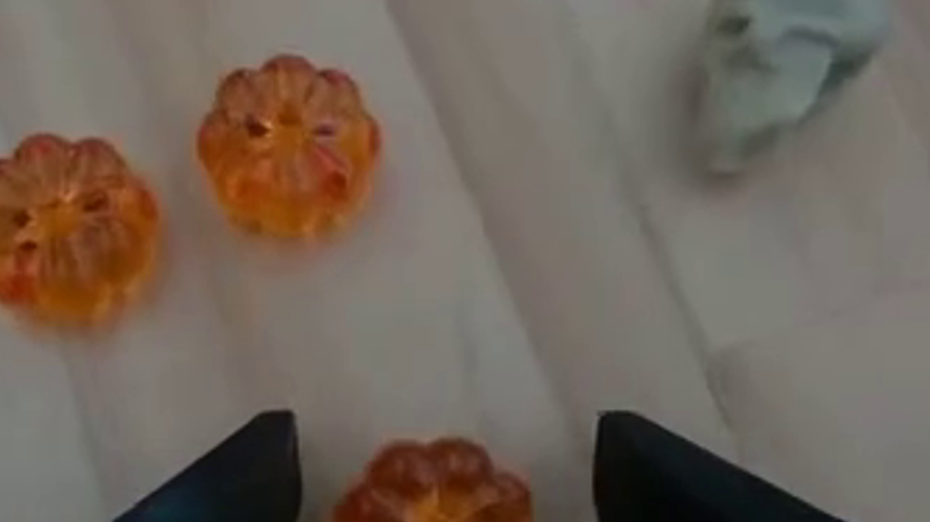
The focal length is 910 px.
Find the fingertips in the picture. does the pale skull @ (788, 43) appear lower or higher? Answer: Higher
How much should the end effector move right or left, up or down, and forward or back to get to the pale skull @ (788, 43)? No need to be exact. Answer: Right: 5 cm, up: 5 cm, forward: 3 cm
